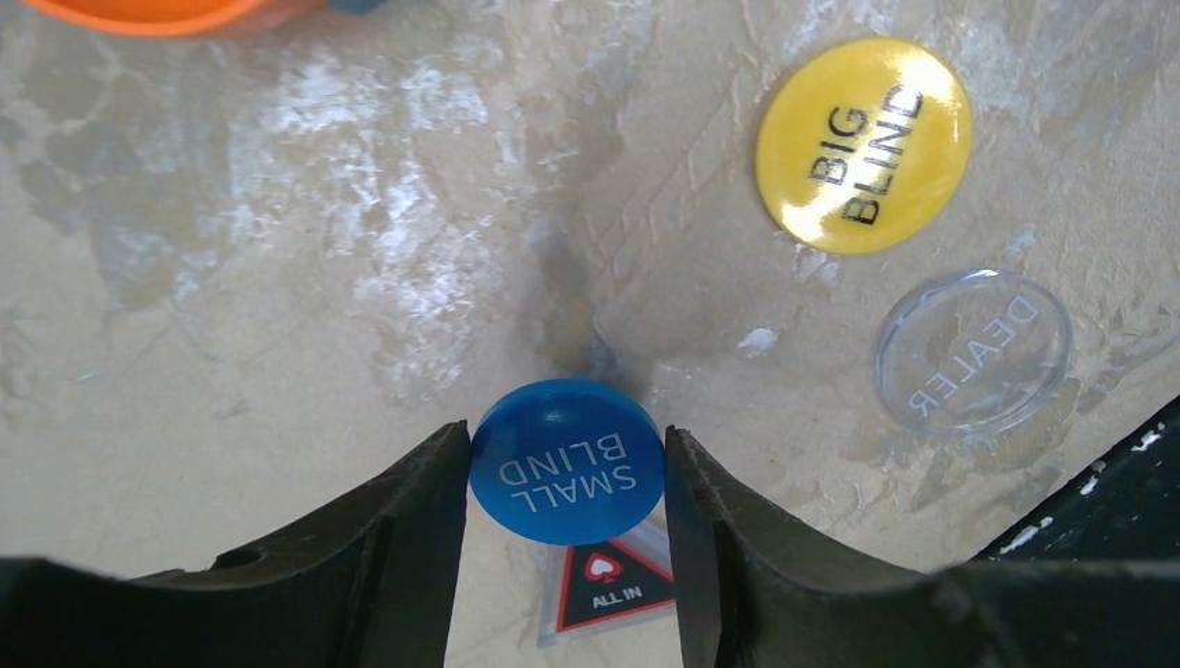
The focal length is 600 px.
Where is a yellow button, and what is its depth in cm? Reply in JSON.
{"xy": [866, 125], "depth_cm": 14.0}
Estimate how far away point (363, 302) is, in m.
0.171
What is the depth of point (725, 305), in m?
0.165
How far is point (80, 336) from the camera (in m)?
0.180
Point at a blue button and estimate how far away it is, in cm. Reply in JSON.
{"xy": [567, 466], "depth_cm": 14.2}
